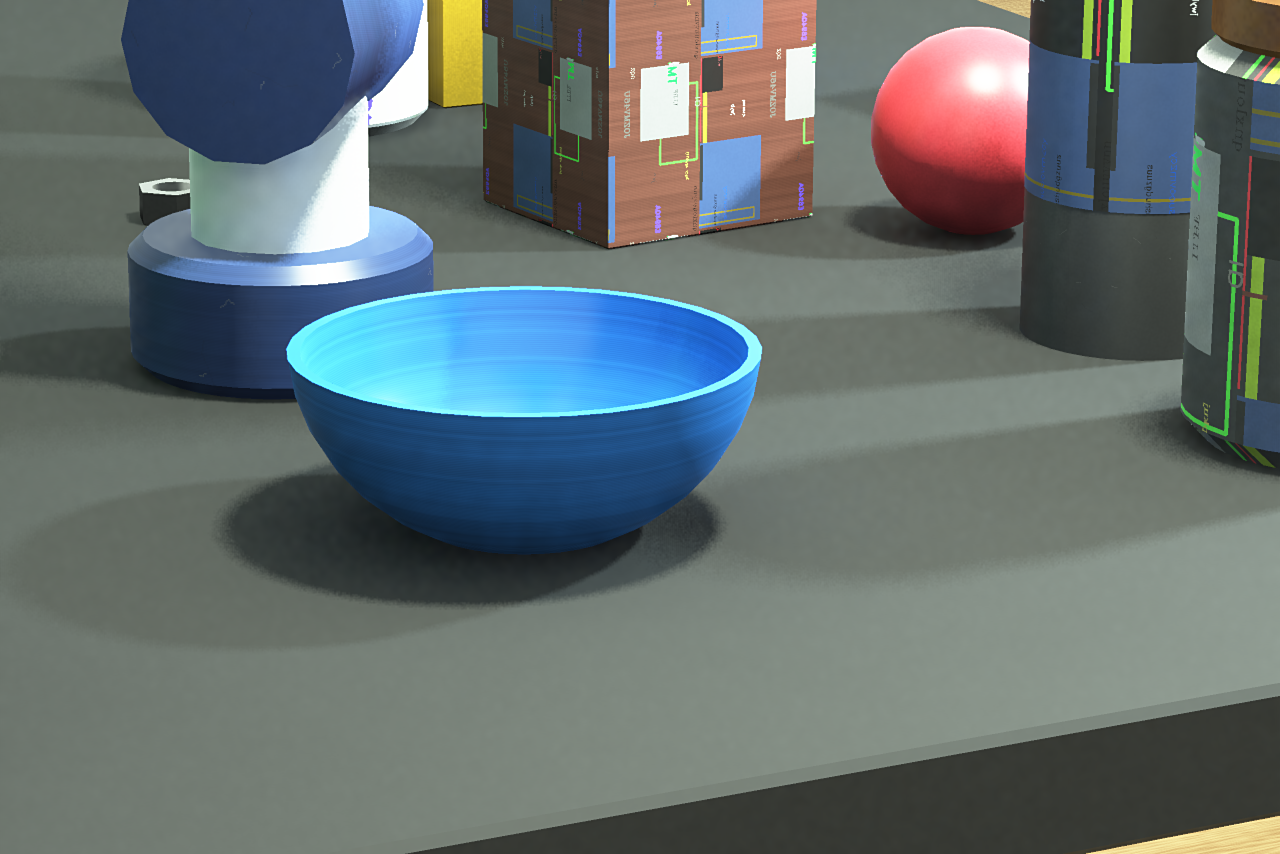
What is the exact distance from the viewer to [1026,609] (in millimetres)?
855

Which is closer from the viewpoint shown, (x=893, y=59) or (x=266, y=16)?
(x=266, y=16)

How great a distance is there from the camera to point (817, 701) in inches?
31.55

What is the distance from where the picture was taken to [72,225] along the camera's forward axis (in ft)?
3.86

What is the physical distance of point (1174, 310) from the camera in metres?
1.04

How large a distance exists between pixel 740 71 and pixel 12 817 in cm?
48.0

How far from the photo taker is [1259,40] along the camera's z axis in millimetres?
926

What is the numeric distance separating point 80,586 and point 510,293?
0.14 m

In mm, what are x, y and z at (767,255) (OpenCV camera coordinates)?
(37, -50, 1146)

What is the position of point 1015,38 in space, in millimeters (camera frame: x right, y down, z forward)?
(110, -114, 1155)

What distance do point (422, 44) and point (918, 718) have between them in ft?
1.82

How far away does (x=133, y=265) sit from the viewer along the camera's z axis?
1015 mm

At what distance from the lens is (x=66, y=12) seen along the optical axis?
1.49 metres

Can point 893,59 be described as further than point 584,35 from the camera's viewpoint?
Yes

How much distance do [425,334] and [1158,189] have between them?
0.21 m

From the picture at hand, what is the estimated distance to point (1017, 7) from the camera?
17.892ft

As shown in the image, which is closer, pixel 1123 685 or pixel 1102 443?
pixel 1123 685
